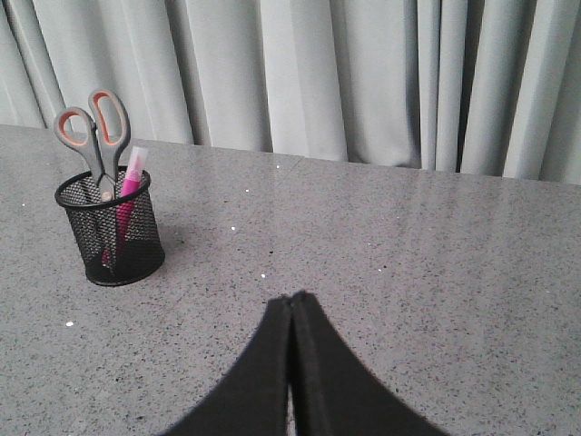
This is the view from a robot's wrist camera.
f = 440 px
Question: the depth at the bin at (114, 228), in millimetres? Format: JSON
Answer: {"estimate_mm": 438}

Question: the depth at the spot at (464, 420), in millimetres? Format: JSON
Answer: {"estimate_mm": 307}

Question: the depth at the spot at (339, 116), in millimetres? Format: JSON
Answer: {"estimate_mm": 692}

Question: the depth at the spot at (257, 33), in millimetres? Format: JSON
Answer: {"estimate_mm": 693}

